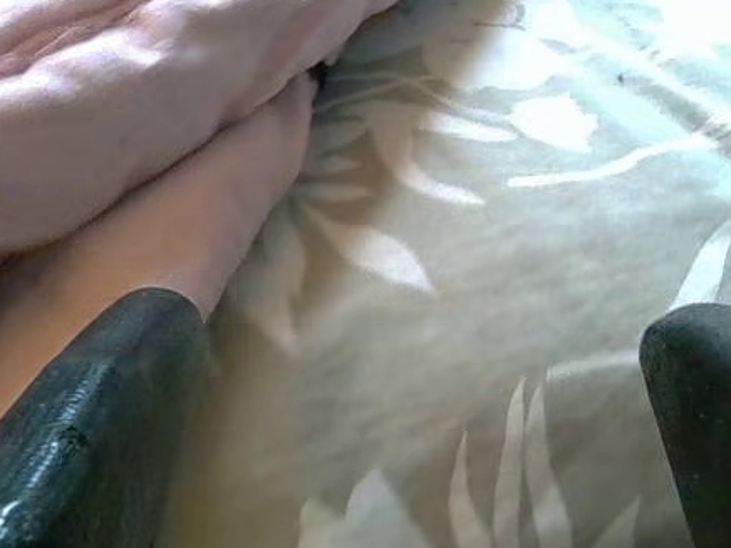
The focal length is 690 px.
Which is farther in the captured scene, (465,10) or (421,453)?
(465,10)

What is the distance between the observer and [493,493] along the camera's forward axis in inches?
6.26

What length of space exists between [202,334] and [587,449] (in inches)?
4.09

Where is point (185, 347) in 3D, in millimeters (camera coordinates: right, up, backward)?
(-25, -10, -93)

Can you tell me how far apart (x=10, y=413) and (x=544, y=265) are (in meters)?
0.14

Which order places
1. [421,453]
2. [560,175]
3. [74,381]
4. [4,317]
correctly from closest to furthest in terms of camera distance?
[74,381], [4,317], [421,453], [560,175]

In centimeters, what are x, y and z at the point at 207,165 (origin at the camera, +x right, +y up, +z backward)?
(-3.6, 2.5, -15.7)

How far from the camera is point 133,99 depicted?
5.28 inches

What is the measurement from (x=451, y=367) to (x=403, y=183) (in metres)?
0.06

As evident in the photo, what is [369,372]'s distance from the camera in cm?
16.3

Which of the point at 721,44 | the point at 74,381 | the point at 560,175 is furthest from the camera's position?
the point at 721,44

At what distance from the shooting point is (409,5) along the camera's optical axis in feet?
0.78

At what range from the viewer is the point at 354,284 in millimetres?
174

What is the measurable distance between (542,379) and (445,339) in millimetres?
26

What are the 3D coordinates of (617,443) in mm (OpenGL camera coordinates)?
(62, -42, -164)

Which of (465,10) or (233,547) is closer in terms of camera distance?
(233,547)

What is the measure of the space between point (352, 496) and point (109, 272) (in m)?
0.07

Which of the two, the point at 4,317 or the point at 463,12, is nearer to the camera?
the point at 4,317

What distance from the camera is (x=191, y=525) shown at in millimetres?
149

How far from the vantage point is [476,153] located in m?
0.20

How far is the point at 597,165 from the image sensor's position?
198 millimetres

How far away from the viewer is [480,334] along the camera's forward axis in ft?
0.55
